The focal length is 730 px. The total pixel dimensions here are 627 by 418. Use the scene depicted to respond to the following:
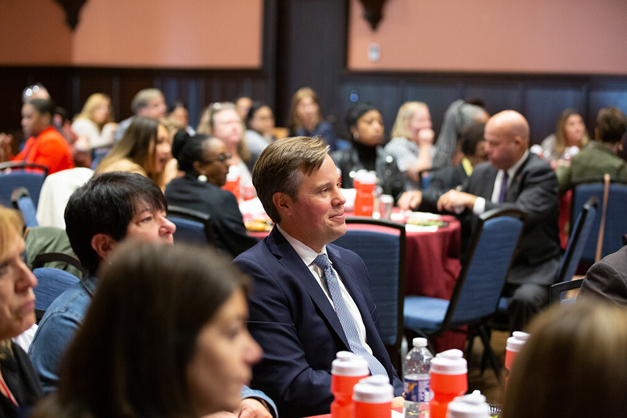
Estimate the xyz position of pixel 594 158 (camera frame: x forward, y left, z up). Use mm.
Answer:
(5812, -2230, 403)

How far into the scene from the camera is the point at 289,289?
2.09 m

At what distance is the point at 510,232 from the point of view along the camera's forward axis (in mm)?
3645

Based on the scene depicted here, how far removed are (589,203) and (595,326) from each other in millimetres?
3082

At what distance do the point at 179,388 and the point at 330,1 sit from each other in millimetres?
9566

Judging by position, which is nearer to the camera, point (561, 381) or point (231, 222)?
point (561, 381)

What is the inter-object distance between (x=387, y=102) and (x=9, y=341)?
876cm

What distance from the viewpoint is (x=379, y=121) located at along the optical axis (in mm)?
5914

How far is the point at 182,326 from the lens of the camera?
38.3 inches

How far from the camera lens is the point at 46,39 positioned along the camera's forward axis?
37.2ft

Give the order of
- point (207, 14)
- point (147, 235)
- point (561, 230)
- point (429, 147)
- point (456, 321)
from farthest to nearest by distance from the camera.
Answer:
point (207, 14), point (429, 147), point (561, 230), point (456, 321), point (147, 235)

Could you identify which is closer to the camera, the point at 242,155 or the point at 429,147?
the point at 242,155

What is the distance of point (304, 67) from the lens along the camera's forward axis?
10.3 meters

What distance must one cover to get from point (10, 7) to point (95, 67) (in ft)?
4.95

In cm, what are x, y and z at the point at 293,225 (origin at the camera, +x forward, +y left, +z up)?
(224, 6, -5)

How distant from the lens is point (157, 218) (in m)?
2.10

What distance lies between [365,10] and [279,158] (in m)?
7.95

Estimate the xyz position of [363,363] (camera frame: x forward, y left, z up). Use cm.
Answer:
(149, -10, -31)

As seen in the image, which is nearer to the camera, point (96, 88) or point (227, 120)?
point (227, 120)

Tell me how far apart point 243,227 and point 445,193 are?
154 cm

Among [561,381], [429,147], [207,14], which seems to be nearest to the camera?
[561,381]

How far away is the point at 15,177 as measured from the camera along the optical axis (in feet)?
16.7

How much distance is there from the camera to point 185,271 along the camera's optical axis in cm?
99
